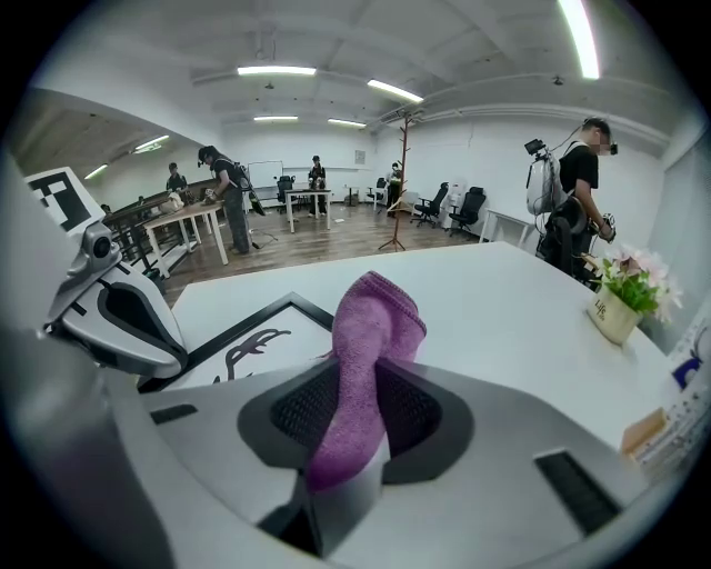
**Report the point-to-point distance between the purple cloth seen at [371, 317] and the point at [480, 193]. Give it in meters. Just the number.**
4.49

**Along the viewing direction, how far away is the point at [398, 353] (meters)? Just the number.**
0.12

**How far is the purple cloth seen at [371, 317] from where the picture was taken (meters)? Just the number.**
0.12

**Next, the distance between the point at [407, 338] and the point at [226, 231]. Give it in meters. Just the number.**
4.59

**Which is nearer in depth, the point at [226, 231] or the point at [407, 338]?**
point at [407, 338]

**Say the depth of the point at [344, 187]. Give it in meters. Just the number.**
5.85

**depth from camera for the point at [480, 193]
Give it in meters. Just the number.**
3.06

